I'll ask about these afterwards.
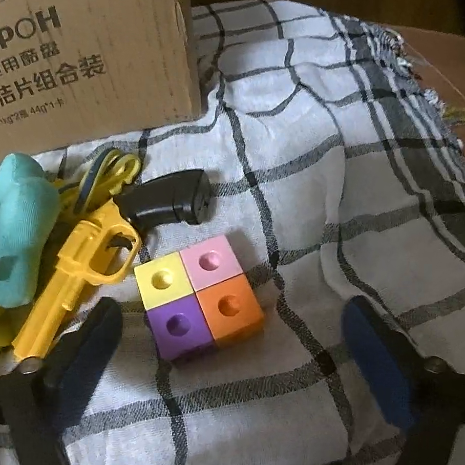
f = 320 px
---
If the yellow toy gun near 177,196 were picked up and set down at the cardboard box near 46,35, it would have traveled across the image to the left.
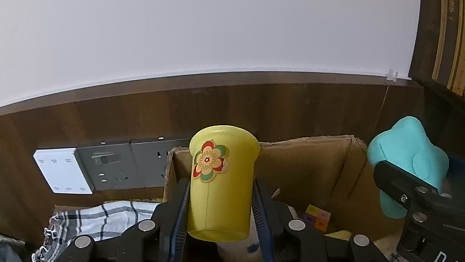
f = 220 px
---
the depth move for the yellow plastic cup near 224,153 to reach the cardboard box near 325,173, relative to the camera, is farther
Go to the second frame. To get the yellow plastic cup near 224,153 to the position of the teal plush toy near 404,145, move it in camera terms 0.12 m to the right, 0.00 m up and 0.00 m forward.
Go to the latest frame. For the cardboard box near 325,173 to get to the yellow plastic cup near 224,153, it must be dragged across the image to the left.
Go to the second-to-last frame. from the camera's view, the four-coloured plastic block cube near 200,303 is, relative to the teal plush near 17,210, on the right.
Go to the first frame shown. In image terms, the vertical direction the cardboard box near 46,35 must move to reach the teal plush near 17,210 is down.
